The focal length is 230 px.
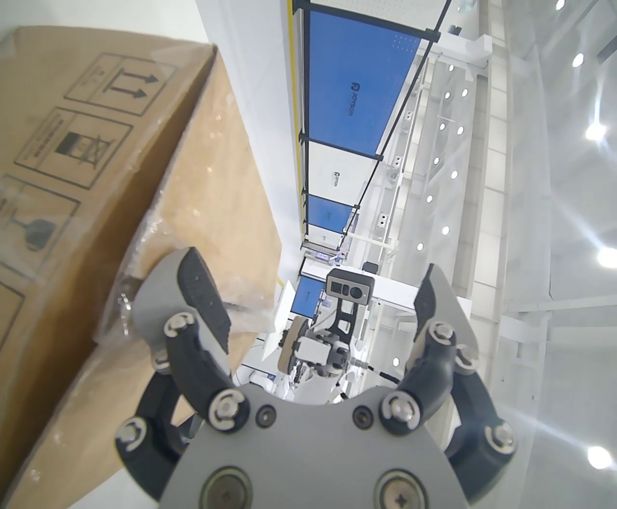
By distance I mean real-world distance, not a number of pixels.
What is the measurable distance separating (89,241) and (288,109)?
280.3 centimetres

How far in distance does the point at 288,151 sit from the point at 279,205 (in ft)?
2.504

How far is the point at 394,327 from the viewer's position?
22.820 feet

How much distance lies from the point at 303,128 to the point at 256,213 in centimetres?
325.1

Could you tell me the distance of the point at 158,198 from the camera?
3.77 inches

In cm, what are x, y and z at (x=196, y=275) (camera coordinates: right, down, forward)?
(-5.3, 0.9, 10.1)

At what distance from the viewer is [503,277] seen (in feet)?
18.628

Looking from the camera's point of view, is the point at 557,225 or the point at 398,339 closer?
the point at 557,225

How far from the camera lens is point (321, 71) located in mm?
2219

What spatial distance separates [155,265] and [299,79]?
2.953m

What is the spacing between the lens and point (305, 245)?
6.604m

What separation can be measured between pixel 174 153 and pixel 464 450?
0.504ft

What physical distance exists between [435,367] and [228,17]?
1749 mm

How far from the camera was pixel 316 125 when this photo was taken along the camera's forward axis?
287.5 cm

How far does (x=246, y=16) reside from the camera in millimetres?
1269

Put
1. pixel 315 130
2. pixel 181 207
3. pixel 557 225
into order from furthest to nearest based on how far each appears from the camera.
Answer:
1. pixel 557 225
2. pixel 315 130
3. pixel 181 207

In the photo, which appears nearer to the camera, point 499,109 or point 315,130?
point 315,130

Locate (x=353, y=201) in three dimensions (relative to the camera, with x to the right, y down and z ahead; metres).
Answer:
(0.693, -0.967, 4.186)

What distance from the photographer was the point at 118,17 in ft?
0.600

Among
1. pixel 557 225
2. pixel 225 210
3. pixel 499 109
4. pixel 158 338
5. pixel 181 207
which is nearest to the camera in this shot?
pixel 158 338

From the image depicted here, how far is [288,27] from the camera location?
1781 millimetres

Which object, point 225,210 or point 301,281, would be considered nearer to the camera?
point 225,210

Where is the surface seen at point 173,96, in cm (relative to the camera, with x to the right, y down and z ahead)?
(-6.3, -7.0, 9.8)
